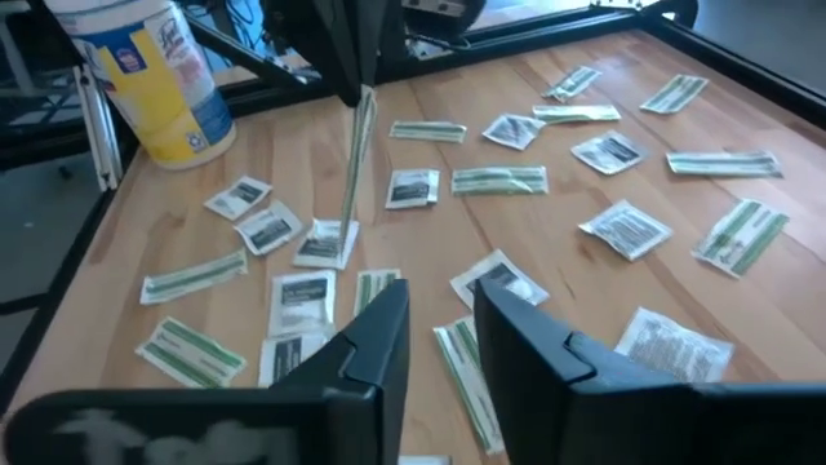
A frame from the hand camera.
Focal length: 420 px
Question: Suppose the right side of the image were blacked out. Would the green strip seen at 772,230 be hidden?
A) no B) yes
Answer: B

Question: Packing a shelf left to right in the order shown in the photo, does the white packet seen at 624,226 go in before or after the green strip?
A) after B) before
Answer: B

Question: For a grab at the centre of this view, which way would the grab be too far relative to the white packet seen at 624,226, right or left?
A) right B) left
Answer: B

